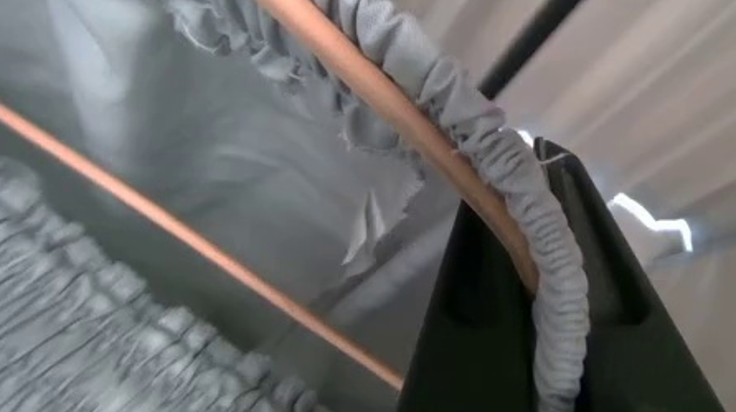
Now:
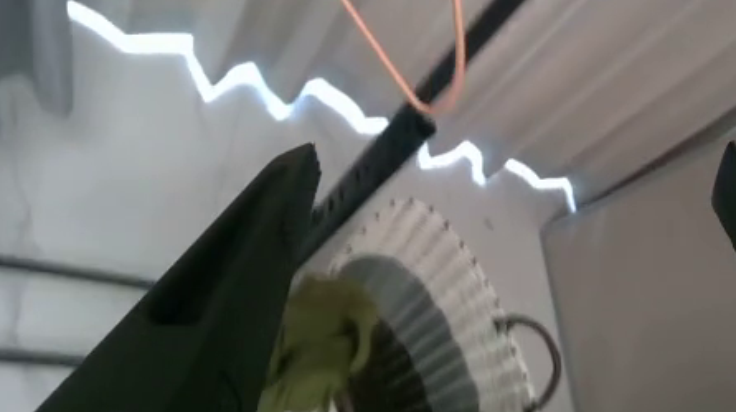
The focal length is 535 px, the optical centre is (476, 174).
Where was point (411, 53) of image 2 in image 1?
[528, 68]
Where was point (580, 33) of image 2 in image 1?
[708, 61]
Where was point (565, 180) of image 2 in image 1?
[682, 222]
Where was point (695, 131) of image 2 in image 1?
out of view
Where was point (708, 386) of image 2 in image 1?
out of view
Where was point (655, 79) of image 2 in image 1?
out of view
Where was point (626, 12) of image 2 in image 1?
out of view
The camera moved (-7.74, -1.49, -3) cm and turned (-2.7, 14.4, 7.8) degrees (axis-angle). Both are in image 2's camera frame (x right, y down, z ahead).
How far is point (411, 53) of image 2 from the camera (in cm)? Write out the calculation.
In image 1: (528, 68)
Lens distortion: small
Without the rotation = (528, 68) rotated by (2.7, -14.4, -7.8) degrees = (376, 43)
Disparity in x = 376 − 411 = -35 px
Pixels from centre = 376 − 476 = -100 px
Depth = (focal length × move right − pixels from centre × move ahead) ÷ disparity = (535 × (-7.74) − (-100) × (-3)) ÷ (-35) = (-4140.9 − 300) ÷ (-35) = -4440.9 ÷ (-35) = 126.9 cm
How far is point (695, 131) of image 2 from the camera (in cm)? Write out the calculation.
In image 1: out of view, so can't triangulate
Depth by eye ≈ 153.3 cm
